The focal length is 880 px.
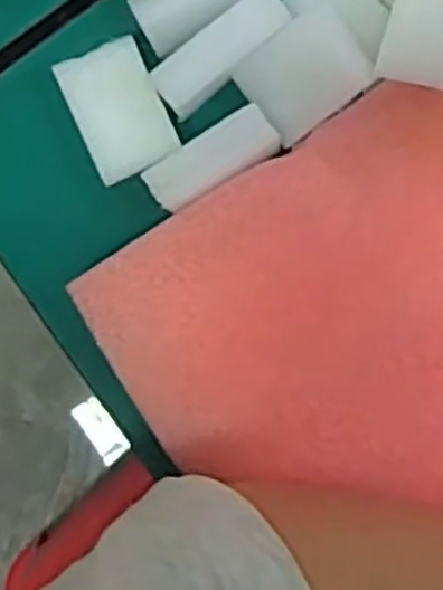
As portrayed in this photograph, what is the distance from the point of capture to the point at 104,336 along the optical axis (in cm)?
28.7

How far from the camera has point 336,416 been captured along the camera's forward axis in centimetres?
28.6

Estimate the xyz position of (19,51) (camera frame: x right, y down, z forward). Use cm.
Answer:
(-7.1, -8.6, 30.2)

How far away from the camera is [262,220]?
28.3 cm

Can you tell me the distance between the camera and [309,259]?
283 millimetres

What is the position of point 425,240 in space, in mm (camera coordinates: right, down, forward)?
(65, -18, 281)

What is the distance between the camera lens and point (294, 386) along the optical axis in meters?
0.286

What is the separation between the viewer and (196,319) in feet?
0.935

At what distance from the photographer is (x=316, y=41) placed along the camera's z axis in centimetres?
27.1

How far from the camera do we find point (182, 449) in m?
0.291

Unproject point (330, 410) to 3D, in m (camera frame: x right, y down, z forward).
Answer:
(0.034, 0.035, 0.286)

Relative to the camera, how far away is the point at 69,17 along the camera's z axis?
0.300 meters

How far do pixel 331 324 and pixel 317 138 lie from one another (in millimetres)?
60
